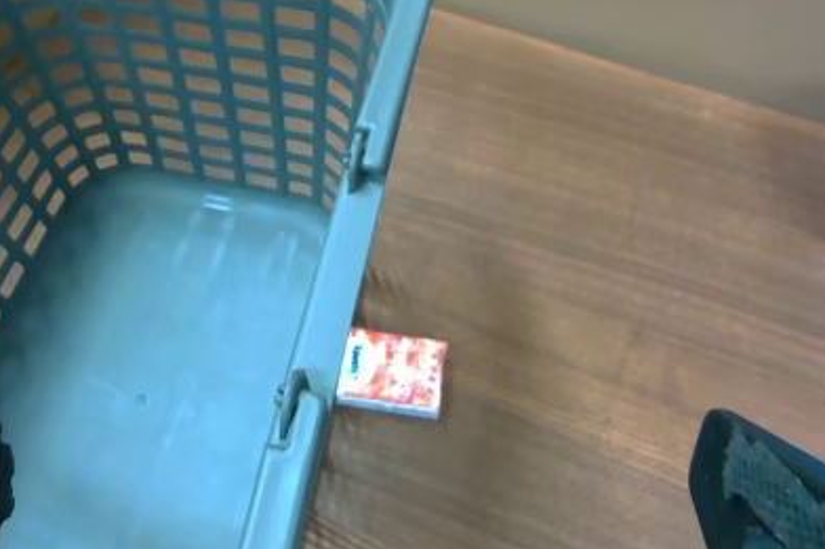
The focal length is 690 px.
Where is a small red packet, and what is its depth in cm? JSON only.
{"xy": [390, 381], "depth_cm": 47.2}
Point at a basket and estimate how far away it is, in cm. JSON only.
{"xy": [36, 135], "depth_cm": 49.1}
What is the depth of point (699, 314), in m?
0.53
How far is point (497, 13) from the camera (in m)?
0.71
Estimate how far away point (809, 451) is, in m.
0.47
